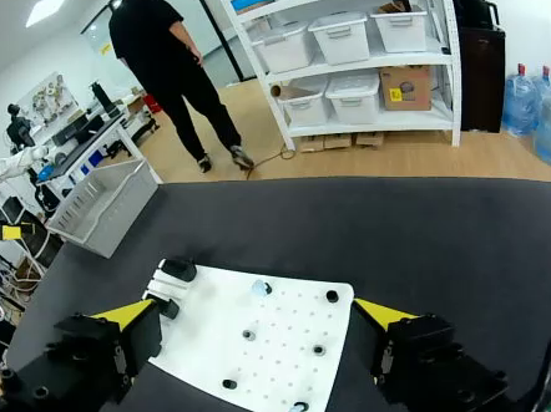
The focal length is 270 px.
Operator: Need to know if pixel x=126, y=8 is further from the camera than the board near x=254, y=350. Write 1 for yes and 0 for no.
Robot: 1
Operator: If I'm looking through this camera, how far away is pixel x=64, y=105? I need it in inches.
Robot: 131.4
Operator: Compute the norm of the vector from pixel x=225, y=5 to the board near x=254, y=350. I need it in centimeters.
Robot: 159.8
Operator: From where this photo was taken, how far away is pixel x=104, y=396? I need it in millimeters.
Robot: 48
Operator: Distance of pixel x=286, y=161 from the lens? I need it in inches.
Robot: 71.2
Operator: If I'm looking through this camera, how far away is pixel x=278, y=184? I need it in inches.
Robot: 17.3
